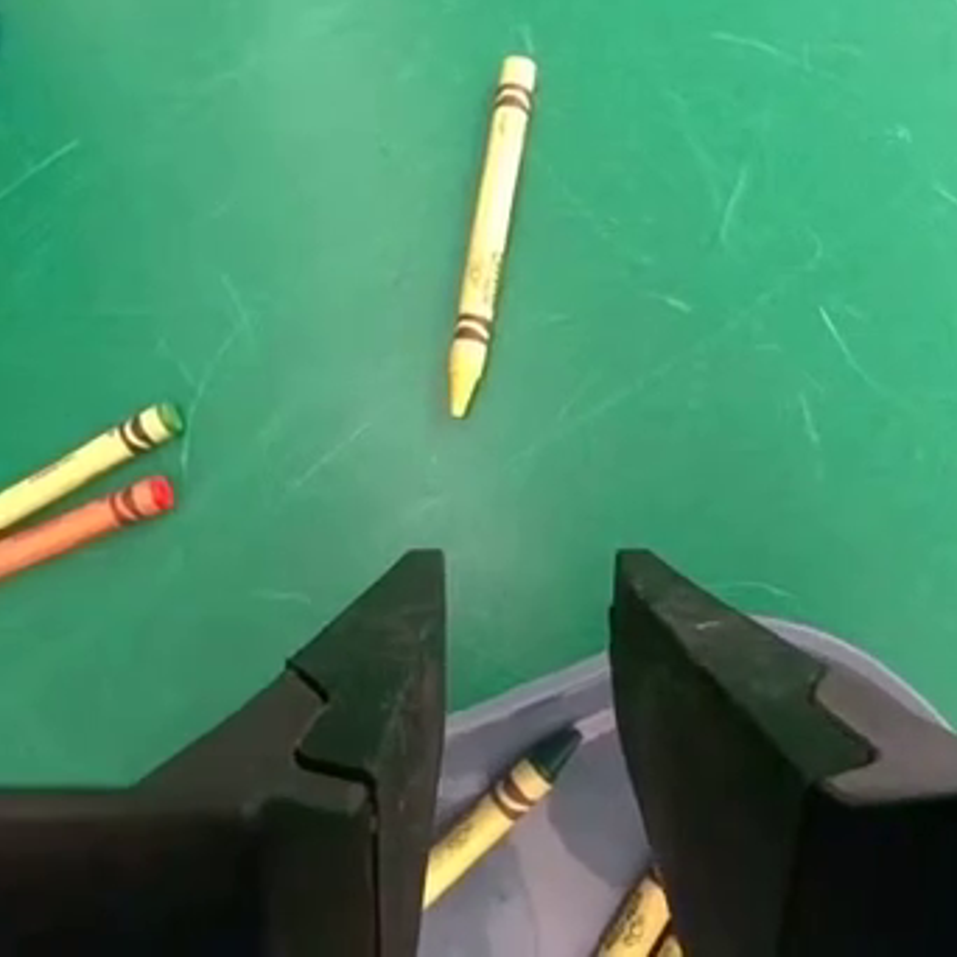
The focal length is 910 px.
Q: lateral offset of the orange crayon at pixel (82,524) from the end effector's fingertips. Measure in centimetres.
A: 10.4 centimetres left
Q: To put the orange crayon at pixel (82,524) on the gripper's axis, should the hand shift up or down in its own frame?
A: down
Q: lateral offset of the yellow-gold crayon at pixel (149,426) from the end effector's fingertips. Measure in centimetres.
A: 8.8 centimetres left
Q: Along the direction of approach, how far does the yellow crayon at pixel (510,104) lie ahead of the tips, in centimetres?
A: 14.7 centimetres
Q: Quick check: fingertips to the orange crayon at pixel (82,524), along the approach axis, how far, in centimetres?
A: 11.0 centimetres
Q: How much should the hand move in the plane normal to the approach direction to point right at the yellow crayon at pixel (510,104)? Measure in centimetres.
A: 0.3 centimetres right, then 5.6 centimetres up
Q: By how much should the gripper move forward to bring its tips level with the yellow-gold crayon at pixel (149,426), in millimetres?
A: 120 millimetres
